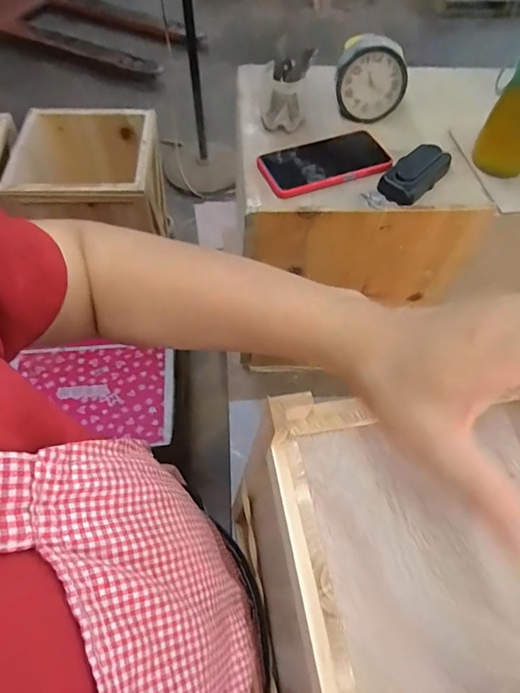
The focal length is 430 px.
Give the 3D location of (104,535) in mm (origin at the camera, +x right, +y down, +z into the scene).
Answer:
(-65, 79, 180)

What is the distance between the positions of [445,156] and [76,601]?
0.59m

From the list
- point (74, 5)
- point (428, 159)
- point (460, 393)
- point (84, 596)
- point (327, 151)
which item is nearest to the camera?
point (84, 596)

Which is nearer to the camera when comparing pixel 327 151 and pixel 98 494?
pixel 98 494

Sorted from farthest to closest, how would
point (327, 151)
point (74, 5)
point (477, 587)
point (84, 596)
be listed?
point (74, 5), point (327, 151), point (477, 587), point (84, 596)

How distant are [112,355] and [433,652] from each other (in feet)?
3.16

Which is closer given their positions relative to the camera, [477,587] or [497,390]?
[497,390]

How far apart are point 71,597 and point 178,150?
6.848 ft

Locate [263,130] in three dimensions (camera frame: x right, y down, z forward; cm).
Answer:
(0.5, -29.4, 58.3)

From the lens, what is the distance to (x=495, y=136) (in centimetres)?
52.6

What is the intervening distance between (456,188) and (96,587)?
0.59 m

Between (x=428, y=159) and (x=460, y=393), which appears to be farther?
(x=428, y=159)

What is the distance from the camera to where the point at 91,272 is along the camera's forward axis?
0.942ft

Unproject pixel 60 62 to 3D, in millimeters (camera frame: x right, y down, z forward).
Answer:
(-969, -1379, 2083)

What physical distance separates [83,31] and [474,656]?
2871mm

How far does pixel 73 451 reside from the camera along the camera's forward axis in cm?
18.3

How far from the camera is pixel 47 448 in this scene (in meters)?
0.17

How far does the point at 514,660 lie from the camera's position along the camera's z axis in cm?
23.6

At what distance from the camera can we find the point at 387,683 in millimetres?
228

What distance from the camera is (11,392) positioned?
16.6 centimetres

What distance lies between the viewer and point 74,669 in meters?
0.14

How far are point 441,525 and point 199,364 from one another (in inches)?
46.75

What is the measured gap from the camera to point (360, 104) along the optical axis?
592 millimetres
